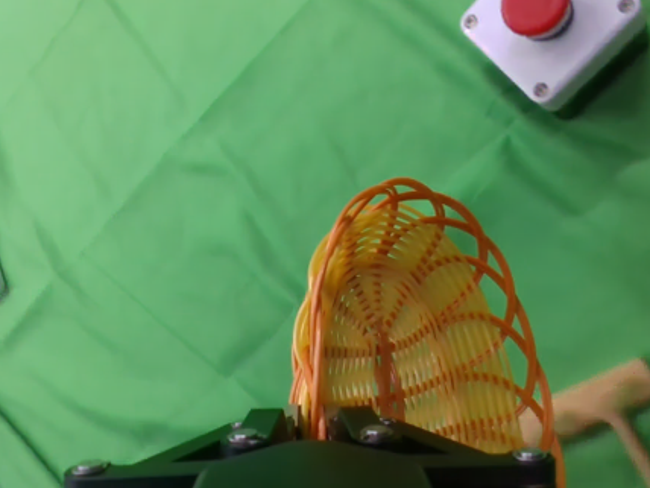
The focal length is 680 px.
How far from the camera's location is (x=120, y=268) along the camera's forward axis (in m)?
0.56

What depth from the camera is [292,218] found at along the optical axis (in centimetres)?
50.3

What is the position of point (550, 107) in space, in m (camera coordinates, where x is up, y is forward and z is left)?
(0.075, 0.375, -0.123)

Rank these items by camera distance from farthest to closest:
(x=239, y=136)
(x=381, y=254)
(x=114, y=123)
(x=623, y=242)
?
1. (x=114, y=123)
2. (x=239, y=136)
3. (x=623, y=242)
4. (x=381, y=254)

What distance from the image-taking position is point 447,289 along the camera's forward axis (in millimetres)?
244

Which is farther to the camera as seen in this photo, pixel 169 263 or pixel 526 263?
pixel 169 263

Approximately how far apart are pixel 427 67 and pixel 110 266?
0.30 m

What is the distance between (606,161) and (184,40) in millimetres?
328

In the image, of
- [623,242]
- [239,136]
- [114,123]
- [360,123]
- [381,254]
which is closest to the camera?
[381,254]

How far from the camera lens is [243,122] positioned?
1.703 ft

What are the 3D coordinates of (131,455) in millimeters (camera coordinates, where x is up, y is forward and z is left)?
(-169, 555, 155)

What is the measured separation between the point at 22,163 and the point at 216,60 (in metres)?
0.21

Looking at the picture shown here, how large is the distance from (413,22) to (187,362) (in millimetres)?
304

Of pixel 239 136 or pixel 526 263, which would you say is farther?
pixel 239 136

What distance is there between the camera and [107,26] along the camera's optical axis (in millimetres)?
573

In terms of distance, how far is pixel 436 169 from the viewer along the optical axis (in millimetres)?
459

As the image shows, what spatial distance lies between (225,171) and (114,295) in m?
0.14

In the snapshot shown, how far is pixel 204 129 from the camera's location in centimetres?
53.3

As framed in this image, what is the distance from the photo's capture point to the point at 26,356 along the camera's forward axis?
602mm

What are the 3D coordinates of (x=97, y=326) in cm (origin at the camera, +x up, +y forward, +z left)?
(-6.8, 57.3, 18.9)

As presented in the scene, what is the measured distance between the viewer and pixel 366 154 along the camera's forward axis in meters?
0.48

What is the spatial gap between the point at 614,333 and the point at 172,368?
32.3 centimetres

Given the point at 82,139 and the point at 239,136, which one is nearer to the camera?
the point at 239,136
